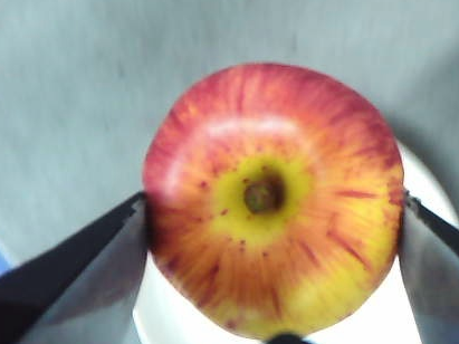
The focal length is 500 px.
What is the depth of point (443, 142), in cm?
30.3
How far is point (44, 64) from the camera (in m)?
0.35
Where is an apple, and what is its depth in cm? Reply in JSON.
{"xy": [274, 175], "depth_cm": 11.5}
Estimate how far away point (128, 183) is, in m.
0.34
